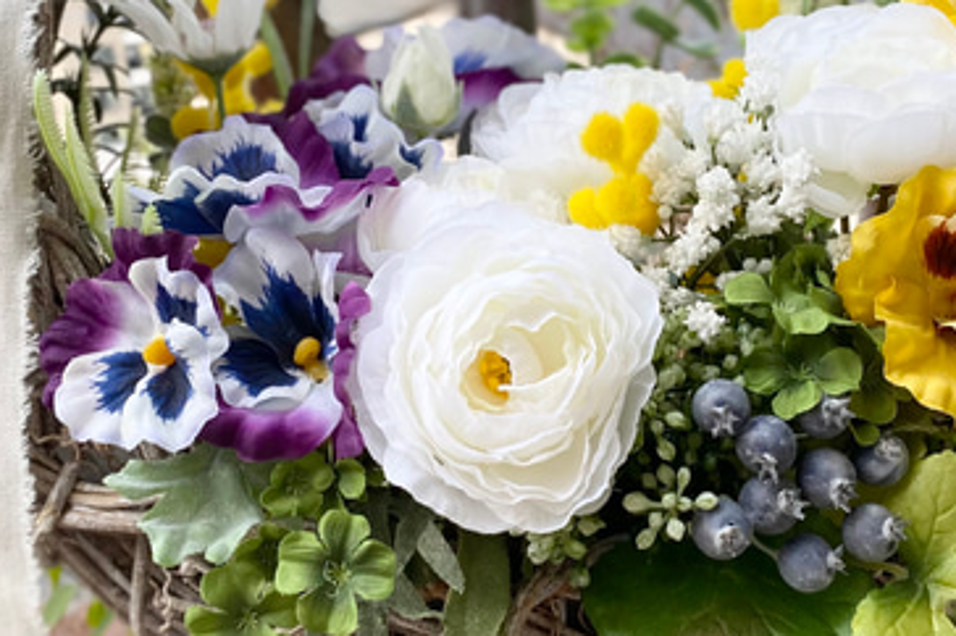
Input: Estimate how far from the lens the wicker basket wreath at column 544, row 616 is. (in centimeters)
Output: 48.0 centimeters.
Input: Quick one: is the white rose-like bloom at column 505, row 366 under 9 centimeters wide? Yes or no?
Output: Yes.
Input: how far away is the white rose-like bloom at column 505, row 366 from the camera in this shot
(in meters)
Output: 0.461 meters.
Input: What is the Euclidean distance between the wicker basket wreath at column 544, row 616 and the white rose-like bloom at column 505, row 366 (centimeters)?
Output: 5.3 centimeters.
